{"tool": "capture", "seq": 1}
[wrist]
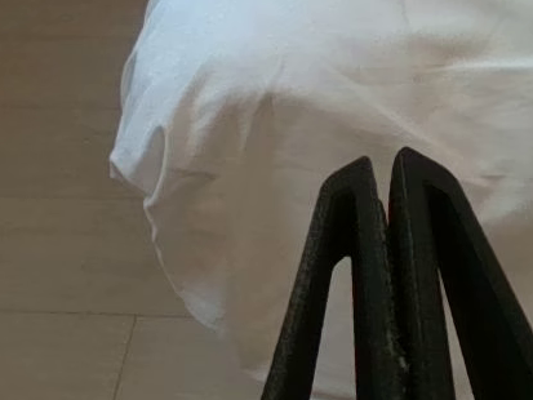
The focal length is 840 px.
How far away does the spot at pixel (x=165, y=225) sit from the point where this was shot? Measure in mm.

429 mm from the camera.

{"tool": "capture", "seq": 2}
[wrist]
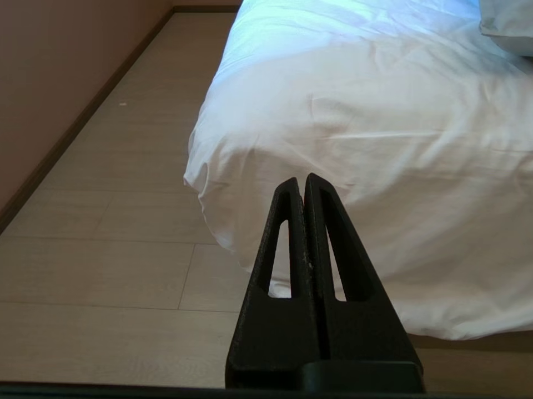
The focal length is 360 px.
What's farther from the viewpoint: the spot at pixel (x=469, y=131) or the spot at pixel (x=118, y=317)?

Farther: the spot at pixel (x=118, y=317)

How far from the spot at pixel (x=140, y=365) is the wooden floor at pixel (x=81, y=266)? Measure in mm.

About 341 mm apart.

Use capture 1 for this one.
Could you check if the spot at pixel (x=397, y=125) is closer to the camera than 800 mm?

Yes

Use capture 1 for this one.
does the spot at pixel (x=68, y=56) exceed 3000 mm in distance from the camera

No

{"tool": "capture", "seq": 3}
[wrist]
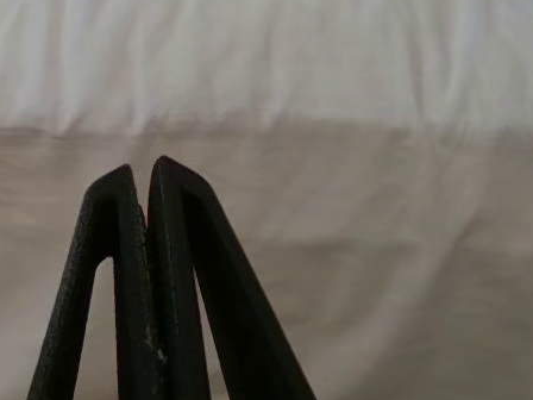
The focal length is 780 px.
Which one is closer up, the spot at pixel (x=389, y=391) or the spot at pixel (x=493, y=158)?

The spot at pixel (x=493, y=158) is closer.

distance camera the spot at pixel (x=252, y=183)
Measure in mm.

About 376 mm.

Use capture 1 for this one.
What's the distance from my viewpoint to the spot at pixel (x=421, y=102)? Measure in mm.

376 mm, roughly.

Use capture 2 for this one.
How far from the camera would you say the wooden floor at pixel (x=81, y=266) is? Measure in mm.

It's 954 mm away.

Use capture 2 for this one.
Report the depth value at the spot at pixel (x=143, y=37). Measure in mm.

I'd say 2016 mm.

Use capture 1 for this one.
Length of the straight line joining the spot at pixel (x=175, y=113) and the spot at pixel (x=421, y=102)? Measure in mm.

That's roughly 112 mm.

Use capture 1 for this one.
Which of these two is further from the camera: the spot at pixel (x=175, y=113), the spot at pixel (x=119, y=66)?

That's the spot at pixel (x=119, y=66).

